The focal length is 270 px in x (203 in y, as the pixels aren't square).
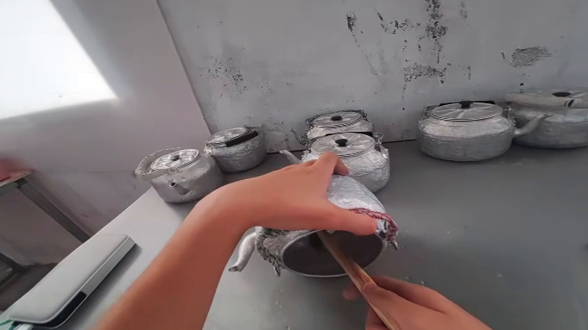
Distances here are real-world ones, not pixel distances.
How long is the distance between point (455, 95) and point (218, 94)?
20.93 inches

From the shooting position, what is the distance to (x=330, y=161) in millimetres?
279

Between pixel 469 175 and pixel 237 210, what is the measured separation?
43.4 centimetres

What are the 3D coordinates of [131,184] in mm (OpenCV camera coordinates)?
(-631, 103, 992)

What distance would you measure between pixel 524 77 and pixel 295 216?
64.3cm

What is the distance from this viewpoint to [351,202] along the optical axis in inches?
10.28

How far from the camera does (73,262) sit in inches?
15.13

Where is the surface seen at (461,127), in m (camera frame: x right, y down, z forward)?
(0.277, -0.083, 0.473)

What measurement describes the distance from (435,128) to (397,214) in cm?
22.5

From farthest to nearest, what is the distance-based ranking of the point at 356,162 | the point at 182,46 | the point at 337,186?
the point at 182,46 > the point at 356,162 > the point at 337,186

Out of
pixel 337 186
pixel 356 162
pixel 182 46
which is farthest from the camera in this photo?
pixel 182 46

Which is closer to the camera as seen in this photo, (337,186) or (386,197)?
(337,186)

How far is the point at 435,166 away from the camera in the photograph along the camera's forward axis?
1.700 ft

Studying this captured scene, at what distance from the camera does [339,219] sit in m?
0.201

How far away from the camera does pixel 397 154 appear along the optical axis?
60.0 centimetres

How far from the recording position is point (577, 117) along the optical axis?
456 millimetres

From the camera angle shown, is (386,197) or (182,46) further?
(182,46)

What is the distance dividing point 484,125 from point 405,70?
21.8 centimetres

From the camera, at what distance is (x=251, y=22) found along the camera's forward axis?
1.748ft

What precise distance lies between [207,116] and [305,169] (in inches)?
20.89

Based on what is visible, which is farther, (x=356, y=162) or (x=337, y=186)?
(x=356, y=162)

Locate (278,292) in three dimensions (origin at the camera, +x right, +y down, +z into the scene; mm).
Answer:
(-19, 197, 316)

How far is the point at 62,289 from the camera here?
13.02 inches
